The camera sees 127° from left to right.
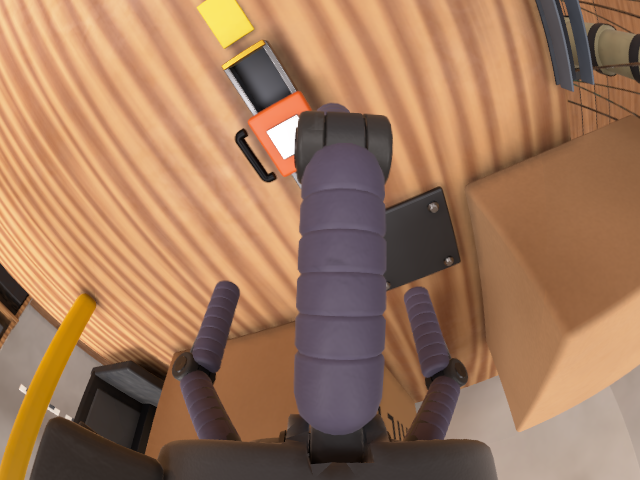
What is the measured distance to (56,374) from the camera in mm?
422

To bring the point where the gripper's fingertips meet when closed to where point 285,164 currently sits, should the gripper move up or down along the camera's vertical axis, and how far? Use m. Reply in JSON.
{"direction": "up", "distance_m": 0.099}

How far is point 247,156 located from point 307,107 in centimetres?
9.5

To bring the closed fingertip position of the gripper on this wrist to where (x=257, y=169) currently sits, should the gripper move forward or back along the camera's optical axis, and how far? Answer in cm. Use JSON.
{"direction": "forward", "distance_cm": 22.0}

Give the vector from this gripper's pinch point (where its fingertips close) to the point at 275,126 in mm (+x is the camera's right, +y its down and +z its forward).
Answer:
(-55, -138, 191)

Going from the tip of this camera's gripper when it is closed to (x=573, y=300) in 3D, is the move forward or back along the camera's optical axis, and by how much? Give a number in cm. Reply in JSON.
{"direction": "forward", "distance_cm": 7.5}

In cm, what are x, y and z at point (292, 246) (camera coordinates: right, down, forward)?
(-4.8, 1.1, 50.2)

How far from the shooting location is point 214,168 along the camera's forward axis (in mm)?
410

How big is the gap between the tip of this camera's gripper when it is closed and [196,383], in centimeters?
8.1

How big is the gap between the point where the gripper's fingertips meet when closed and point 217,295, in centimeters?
5.8

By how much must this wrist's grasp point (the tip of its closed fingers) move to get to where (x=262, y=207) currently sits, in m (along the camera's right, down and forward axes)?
(-0.094, -0.056, 0.323)

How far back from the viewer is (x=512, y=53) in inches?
11.31

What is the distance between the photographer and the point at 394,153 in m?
0.40

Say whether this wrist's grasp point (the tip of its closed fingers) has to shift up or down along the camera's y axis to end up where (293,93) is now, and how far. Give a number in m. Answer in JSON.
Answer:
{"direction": "up", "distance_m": 0.173}

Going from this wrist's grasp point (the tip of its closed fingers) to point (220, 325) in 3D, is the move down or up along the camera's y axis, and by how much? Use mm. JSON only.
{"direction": "down", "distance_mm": 35}

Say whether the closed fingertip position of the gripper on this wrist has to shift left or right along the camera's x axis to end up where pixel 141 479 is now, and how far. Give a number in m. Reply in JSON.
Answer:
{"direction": "left", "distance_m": 0.030}

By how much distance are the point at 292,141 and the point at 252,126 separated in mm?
52

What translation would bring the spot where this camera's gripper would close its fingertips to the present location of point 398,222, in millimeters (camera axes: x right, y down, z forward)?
(125, -32, 325)

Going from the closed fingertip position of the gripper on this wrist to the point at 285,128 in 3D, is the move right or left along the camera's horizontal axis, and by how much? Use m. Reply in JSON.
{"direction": "left", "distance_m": 0.043}

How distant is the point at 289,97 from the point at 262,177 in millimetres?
107
